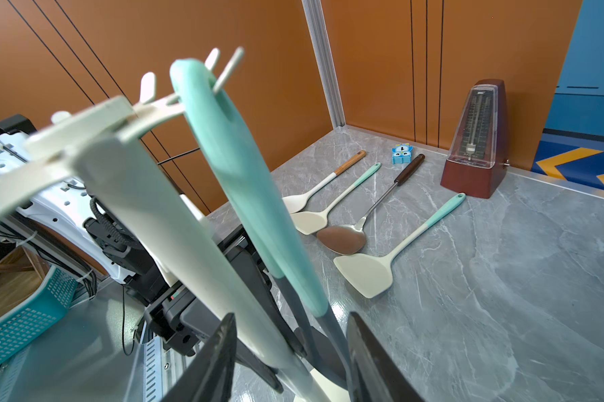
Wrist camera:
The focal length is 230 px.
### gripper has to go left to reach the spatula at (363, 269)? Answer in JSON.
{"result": false}

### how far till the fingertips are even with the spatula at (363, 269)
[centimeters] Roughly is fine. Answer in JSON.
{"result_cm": 25}

